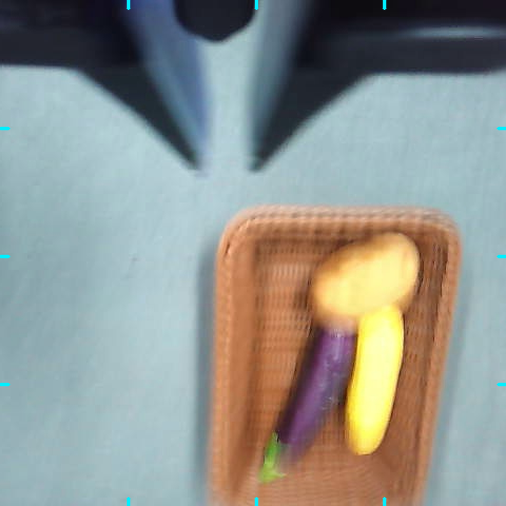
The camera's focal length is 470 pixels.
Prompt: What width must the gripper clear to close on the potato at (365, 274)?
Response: Around 2.4 inches

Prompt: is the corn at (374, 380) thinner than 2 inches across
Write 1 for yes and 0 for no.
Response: 1

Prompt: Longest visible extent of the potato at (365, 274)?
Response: Around 3.7 inches

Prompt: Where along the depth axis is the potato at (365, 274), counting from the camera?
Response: Around 15.1 inches

